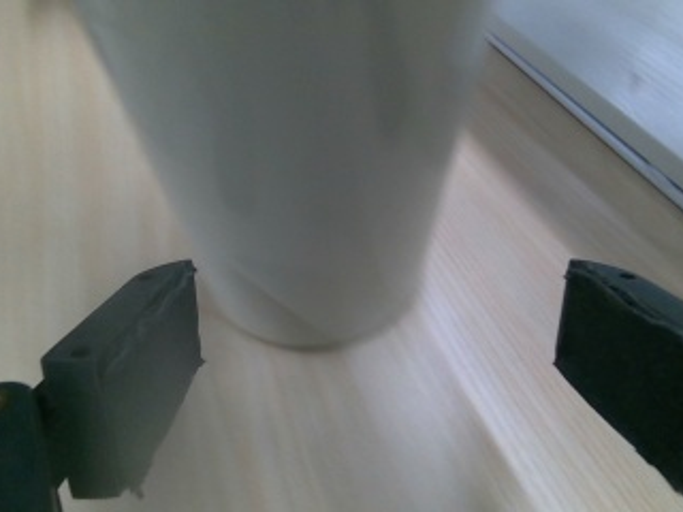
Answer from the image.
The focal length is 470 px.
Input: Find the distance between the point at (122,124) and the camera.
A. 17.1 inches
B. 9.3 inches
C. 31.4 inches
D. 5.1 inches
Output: B. 9.3 inches
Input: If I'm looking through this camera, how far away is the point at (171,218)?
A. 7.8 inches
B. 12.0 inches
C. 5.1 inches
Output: A. 7.8 inches
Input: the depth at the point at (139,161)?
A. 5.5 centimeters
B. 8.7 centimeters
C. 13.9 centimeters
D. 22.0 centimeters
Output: D. 22.0 centimeters
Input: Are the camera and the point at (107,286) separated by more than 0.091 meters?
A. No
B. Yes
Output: B. Yes
